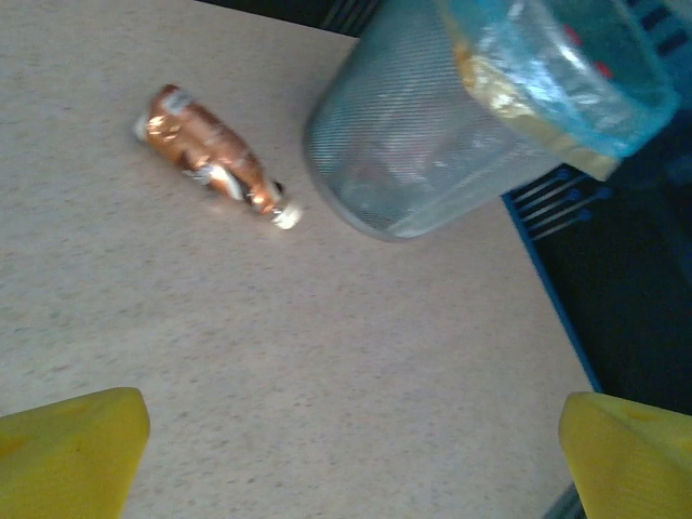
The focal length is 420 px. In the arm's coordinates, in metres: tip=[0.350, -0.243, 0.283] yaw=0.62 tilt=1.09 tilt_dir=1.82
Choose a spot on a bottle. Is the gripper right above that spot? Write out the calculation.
Bottle: pixel (176, 124)
Going straight down, the gripper lands at: (132, 461)
Offset right in the image ≈ -0.034 m (measured in the arm's xy plane; from this camera angle, the point appears right of the landing spot)
Offset up in the image ≈ 0.253 m
Image right, in the arm's axes = (cos(yaw), sin(yaw)) = (cos(0.62), sin(0.62)) = (0.814, 0.581)
Image up, in the arm's axes = (-sin(yaw), cos(yaw)) = (-0.581, 0.814)
Move = offset right × image right + offset up × image up = -0.034 × (0.814, 0.581) + 0.253 × (-0.581, 0.814) = (-0.175, 0.186) m
New position = tip + move = (0.350, -0.243) + (-0.175, 0.186) = (0.175, -0.057) m
Distance to move = √((-0.175)² + 0.186²) = 0.255 m
Lined up (within 0.02 m)? 0.255 ≥ 0.02, so no
